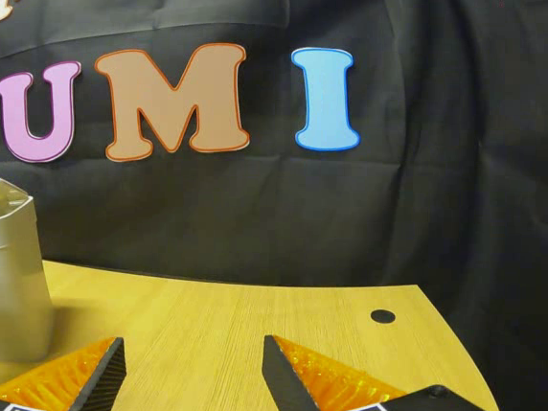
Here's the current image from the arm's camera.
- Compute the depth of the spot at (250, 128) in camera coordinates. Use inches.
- approximately 27.2in
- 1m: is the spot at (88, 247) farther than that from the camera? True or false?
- false
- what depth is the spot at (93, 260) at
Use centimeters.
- approximately 73.3cm
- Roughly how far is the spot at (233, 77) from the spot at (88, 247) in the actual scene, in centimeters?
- approximately 61.7cm
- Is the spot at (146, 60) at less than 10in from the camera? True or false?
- false
